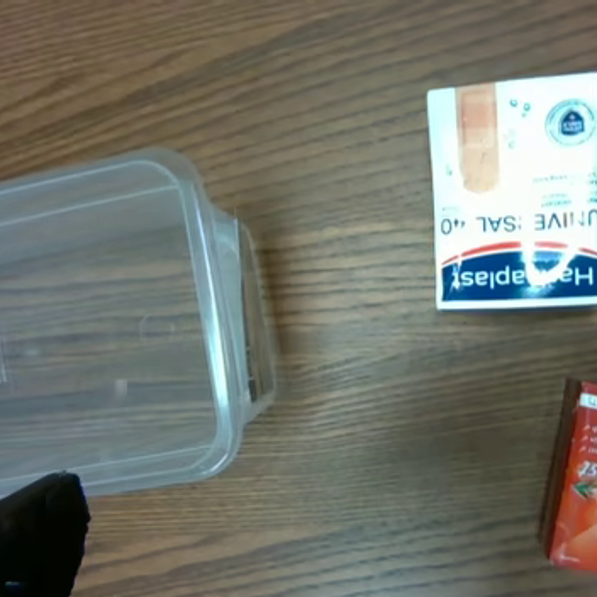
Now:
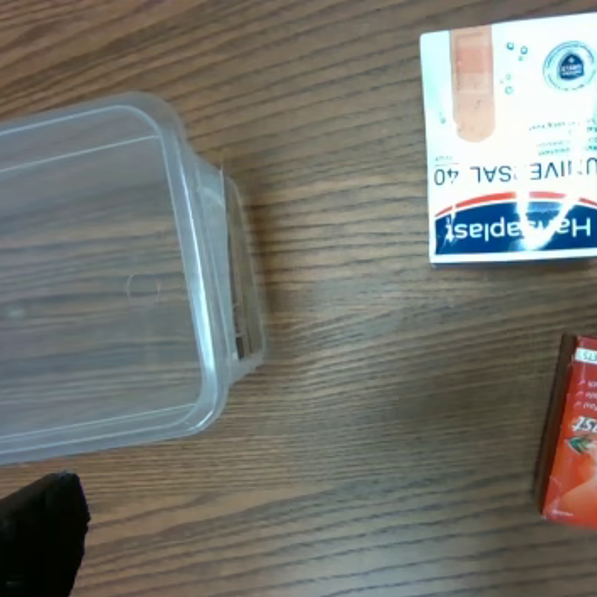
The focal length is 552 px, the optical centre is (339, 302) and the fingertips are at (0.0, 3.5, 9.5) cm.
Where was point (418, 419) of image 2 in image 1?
[424, 461]
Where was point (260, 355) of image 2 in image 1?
[271, 396]
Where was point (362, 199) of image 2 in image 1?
[370, 244]
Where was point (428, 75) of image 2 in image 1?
[435, 129]
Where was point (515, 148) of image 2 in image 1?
[519, 199]
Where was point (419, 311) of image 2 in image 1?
[426, 354]
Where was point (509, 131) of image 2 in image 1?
[513, 183]
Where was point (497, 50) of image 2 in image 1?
[501, 106]
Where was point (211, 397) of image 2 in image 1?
[225, 439]
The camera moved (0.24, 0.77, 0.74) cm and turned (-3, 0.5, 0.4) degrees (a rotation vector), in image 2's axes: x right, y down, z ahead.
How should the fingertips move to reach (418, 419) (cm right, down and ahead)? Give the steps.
In image 1: (424, 461)
Lens distortion: small, but there's too little parallax to triangulate reliably
Estimated depth: about 29.4 cm
Right of the camera = (x - centre x) * depth / focal length = (418 - 339) * 29.4 / 552 = 4.2 cm
Down from the camera = (y - centre y) * depth / focal length = (419 - 302) * 29.4 / 552 = 6.2 cm
From the fingertips = (right, down, depth) - fingertips = (4.2, 6.2, 29.4) - (0.0, 3.5, 9.5) = (4.2, 2.7, 19.9) cm
Would closing now pinch that exact spot? no
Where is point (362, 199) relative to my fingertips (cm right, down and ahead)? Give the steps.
In image 1: (370, 244)
Lens distortion: small, but there's too little parallax to triangulate reliably
Estimated depth: about 29.5 cm
Right of the camera = (x - centre x) * depth / focal length = (362 - 339) * 29.5 / 552 = 1.2 cm
Down from the camera = (y - centre y) * depth / focal length = (199 - 302) * 29.5 / 552 = -5.5 cm
From the fingertips = (right, down, depth) - fingertips = (1.2, -5.5, 29.5) - (0.0, 3.5, 9.5) = (1.2, -9.0, 20.0) cm
Would closing now pinch that exact spot? no
